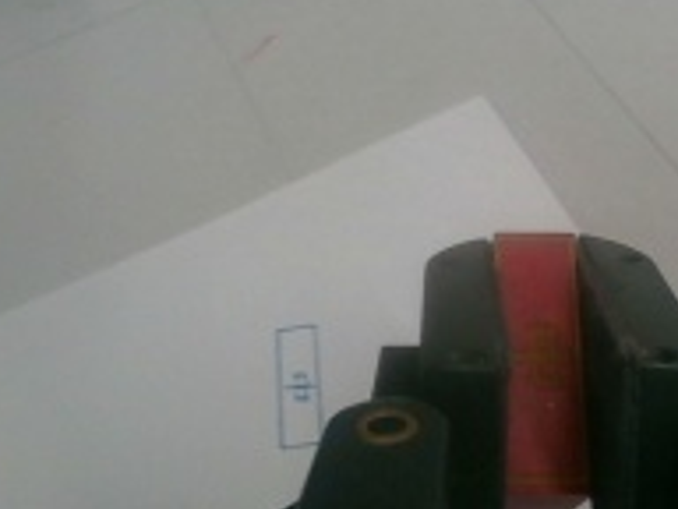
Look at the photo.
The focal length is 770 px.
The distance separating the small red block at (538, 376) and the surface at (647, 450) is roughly 2.2 centimetres.
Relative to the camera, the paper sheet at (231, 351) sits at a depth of 19.0 centimetres.
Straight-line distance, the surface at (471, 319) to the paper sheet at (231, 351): 11.1 centimetres.
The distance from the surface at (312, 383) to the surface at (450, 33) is 11.7 centimetres.
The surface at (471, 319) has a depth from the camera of 8.8 centimetres.
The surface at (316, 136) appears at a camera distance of 22.2 centimetres.
